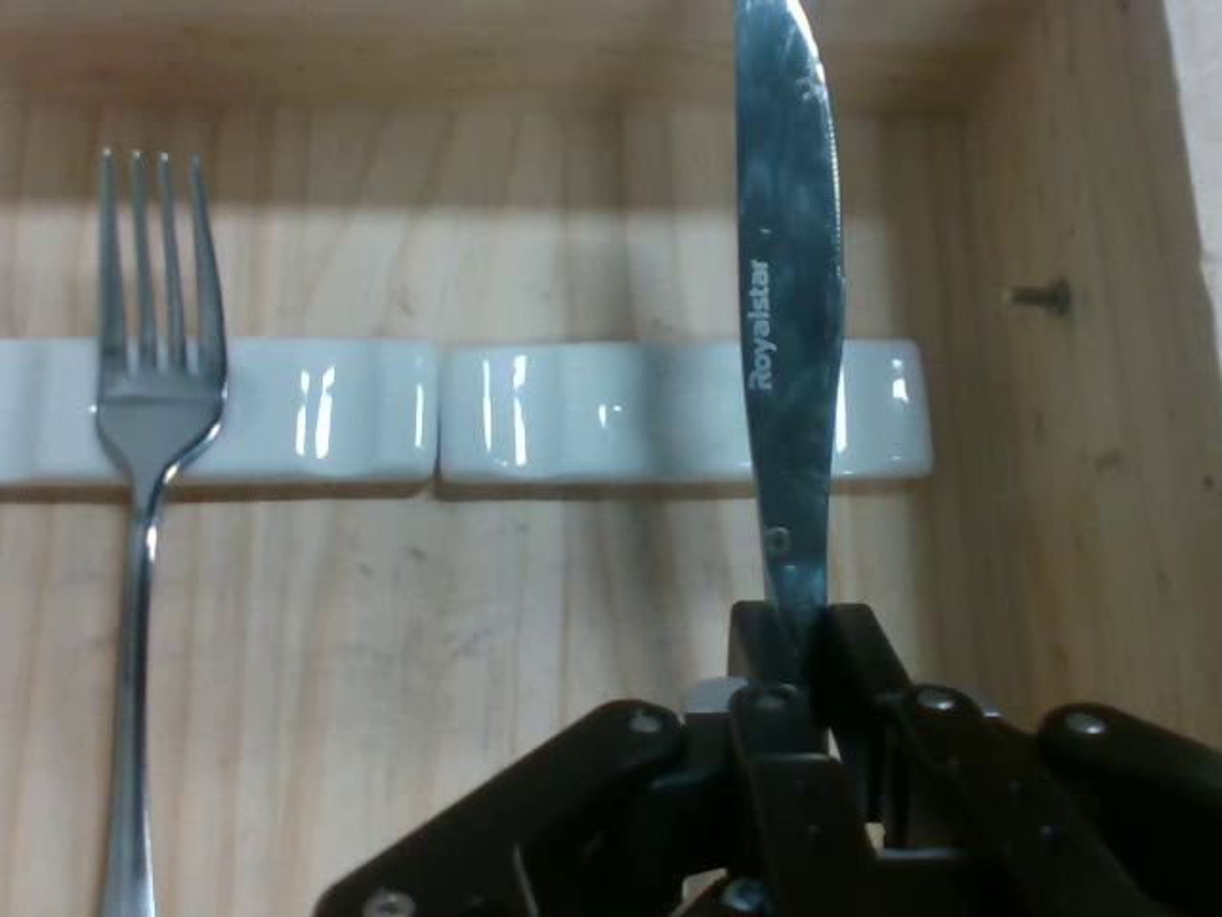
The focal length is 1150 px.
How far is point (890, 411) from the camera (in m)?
0.27
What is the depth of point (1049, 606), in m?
0.25
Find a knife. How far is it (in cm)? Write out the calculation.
Position in the image: (787, 344)
Opposite edges: (742, 332), (843, 329)
Size in pixels = sqrt((843 - 742)^2 + (332 - 329)^2) = 101 px
True size: about 1.6 cm
Depth = focal length * true size / size in pixels = 1150 * 1.6 / 101 = 18.2 cm
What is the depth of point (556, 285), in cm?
28.3
